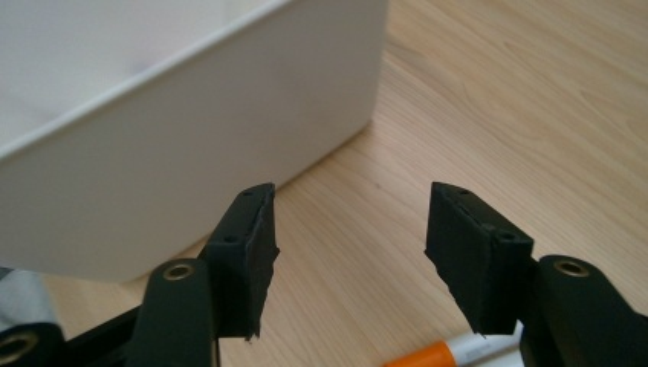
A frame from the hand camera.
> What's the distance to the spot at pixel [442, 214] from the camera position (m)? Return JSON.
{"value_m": 0.093}
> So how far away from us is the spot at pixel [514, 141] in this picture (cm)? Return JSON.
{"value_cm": 25.4}
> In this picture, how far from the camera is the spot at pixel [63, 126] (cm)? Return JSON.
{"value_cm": 10.4}
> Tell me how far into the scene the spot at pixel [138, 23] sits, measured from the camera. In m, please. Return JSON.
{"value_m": 0.261}
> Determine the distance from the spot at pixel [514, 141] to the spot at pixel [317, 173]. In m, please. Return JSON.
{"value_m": 0.154}
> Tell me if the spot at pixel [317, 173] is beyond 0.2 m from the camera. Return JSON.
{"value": true}
